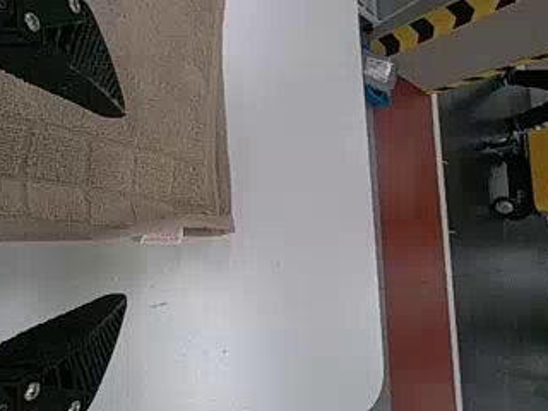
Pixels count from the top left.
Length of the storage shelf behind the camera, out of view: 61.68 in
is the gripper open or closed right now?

It's open

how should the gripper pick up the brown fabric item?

Pinch it gently near an edge or corner and lift slowly so it doesn't drag or snag.

Along the viewing direction, how far away is pixel x=52, y=148?

Close to 0.20 m.

quick check: pixel x=542, y=35 or pixel x=473, y=353 closer to cam?

Pixel x=542, y=35 is nearer the lens.

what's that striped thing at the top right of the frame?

Yellow and black hazard striping

Find the depth of pixel x=387, y=21.

It's 2.04 m away.

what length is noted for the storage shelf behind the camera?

The storage shelf's length is noted as 61.68 in.

Which one is more distant from the lens: pixel x=420, y=339 or the cloth at x=89, y=163?

Pixel x=420, y=339.

